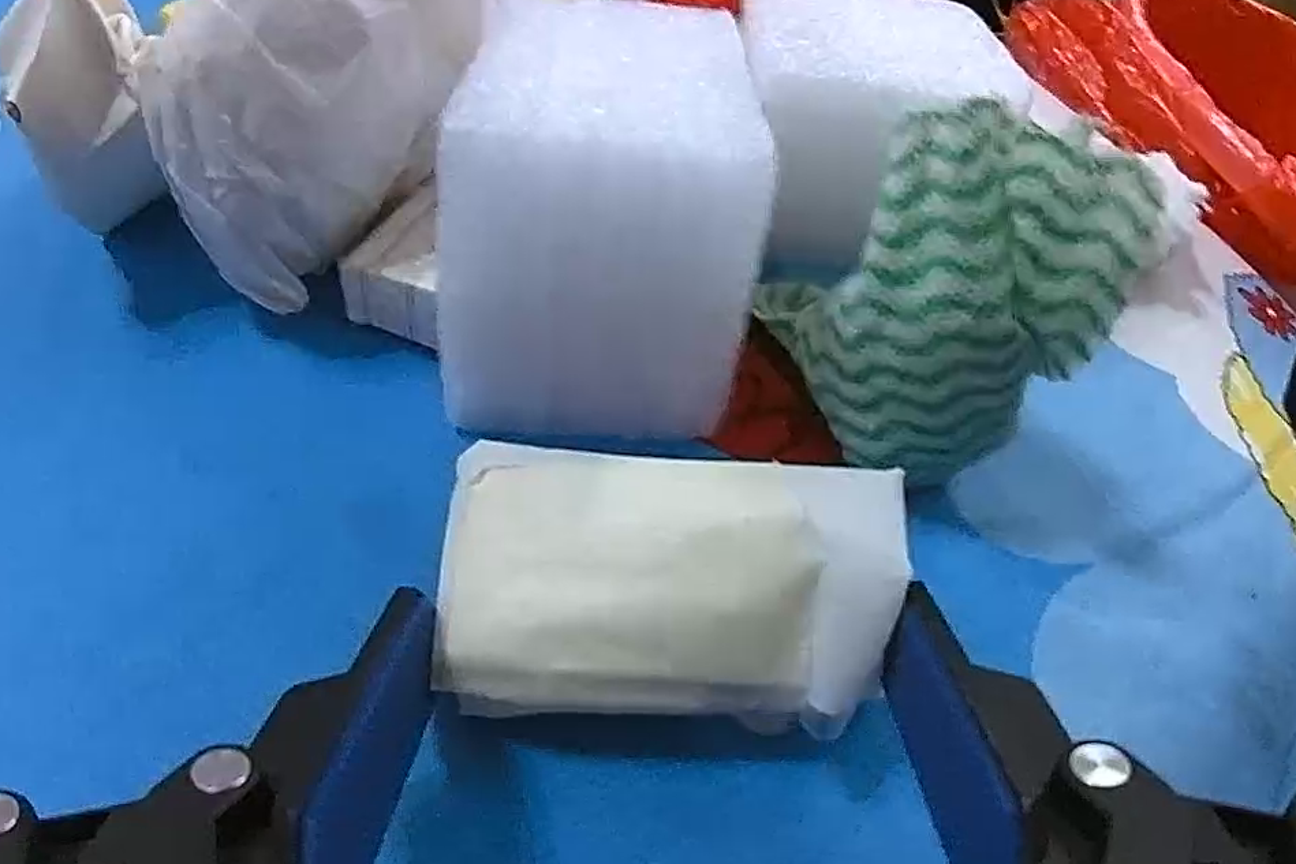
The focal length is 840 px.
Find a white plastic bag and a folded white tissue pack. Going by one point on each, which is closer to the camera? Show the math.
White plastic bag: pixel (312, 98), depth ~ 13.9 cm
Folded white tissue pack: pixel (667, 590), depth ~ 11.3 cm
Compare the depths: 11.3 < 13.9
Closer: folded white tissue pack
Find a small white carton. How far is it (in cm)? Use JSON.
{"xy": [73, 112], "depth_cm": 13.5}
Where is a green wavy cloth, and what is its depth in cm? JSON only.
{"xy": [967, 303], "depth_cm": 12.2}
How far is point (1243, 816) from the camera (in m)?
0.067
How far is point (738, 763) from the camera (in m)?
0.124
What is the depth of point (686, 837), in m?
0.115
